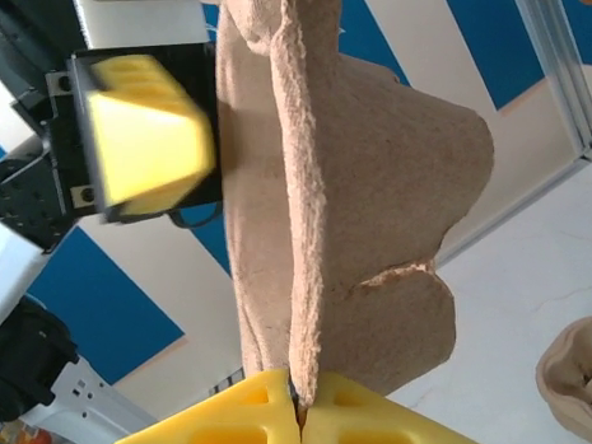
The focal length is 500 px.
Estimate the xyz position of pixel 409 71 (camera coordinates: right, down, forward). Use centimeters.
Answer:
(17.5, -23.2, 77.0)

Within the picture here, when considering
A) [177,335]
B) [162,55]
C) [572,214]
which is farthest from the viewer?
[177,335]

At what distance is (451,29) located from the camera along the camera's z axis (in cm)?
76.0

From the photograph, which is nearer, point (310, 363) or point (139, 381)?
point (310, 363)

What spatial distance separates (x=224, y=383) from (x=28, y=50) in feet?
2.479

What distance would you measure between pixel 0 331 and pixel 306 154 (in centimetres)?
45.8

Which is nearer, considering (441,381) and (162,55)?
(162,55)

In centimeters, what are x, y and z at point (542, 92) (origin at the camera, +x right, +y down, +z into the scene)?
(41.7, -21.9, 83.7)

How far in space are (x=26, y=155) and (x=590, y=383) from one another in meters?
0.523

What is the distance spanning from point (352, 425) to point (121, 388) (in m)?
0.890

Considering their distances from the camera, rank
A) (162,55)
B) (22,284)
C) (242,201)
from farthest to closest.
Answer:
(22,284), (162,55), (242,201)

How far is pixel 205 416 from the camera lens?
7.3 cm

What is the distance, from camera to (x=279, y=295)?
0.121m

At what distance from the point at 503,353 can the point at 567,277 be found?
138mm

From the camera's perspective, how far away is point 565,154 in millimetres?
895

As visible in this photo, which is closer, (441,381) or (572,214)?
(441,381)

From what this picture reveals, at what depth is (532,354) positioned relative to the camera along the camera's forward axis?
1.983 feet

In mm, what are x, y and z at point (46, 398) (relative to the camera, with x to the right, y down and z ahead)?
(-225, 160, 448)

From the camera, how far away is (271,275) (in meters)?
0.121

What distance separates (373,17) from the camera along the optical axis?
28.54 inches

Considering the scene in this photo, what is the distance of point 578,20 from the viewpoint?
74.0cm

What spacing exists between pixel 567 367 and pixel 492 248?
1.043ft

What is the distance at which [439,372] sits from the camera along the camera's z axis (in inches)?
25.97
